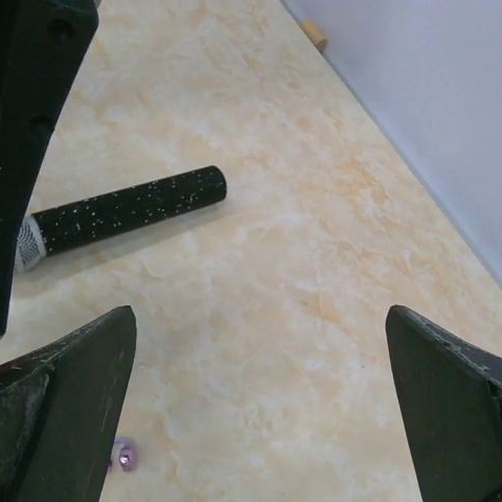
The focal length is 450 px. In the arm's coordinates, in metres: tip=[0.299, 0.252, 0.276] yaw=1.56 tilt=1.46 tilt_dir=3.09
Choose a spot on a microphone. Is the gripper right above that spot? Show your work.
Microphone: at (77, 224)
Spot straight below the gripper: (151, 452)
Gap right in the picture ≈ -0.093 m
Gap up in the picture ≈ 0.172 m
Picture right, in the arm's axes = (cos(yaw), sin(yaw)) = (cos(1.56), sin(1.56)) = (0.011, 1.000)
Picture up, in the arm's axes = (-sin(yaw), cos(yaw)) = (-1.000, 0.011)
Move = gap right * picture right + gap up * picture up = -0.093 * (0.011, 1.000) + 0.172 * (-1.000, 0.011) = (-0.173, -0.091) m
New position = tip + move = (0.299, 0.252) + (-0.173, -0.091) = (0.126, 0.161) m
Distance to move = sqrt((-0.173)^2 + (-0.091)^2) = 0.195 m
Lined up (within 0.02 m)? 0.195 >= 0.02, so no
